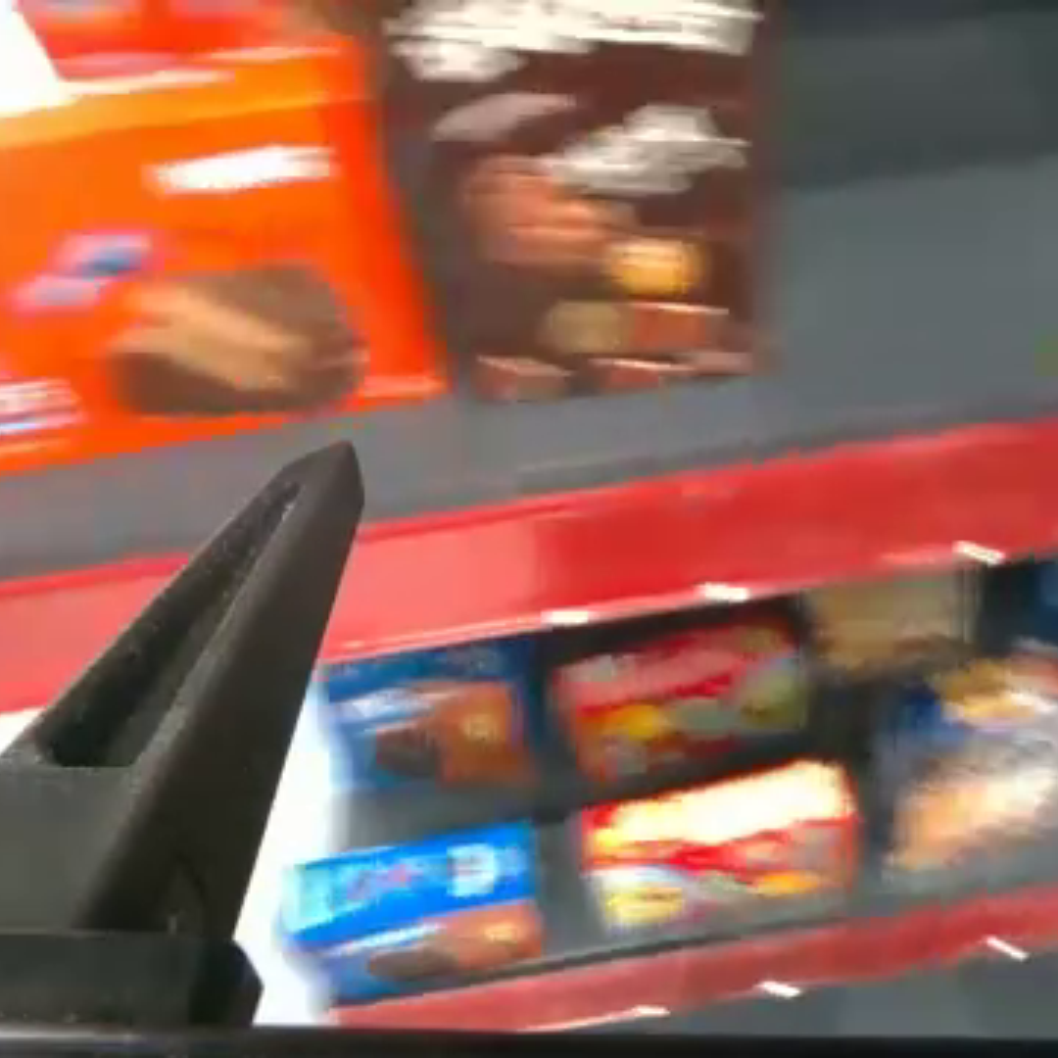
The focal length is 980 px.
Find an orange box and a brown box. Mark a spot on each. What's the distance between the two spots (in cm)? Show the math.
Orange box: pixel (69, 251), depth ~ 23.9 cm
Brown box: pixel (571, 192), depth ~ 23.6 cm
Gap across the image ~ 12.5 cm
Depth gap = 23.9 - 23.6 = 0.3 cm
Total distance = sqrt(gap across the image**2 + depth gap**2) = sqrt(12.5**2 + 0.3**2) = 12.5 cm
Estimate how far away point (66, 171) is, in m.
0.226
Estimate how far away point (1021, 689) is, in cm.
50.3
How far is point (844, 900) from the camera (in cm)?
57.0
